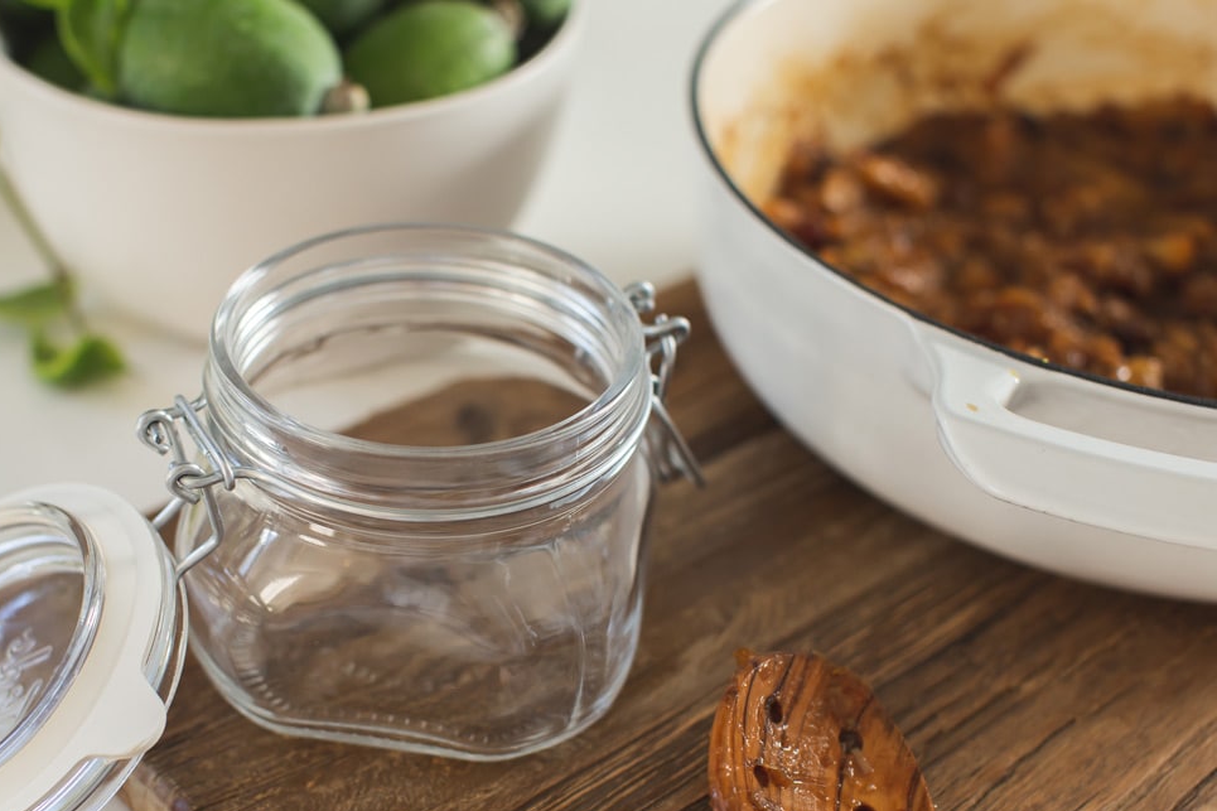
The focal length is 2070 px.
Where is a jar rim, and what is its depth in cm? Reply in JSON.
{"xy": [573, 429], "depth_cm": 40.8}
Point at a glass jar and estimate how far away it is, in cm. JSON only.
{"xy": [284, 554], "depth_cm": 43.3}
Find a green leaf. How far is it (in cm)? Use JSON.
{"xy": [19, 302], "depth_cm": 57.4}
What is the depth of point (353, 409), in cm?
51.6
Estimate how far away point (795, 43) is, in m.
0.609
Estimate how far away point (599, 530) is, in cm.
43.9
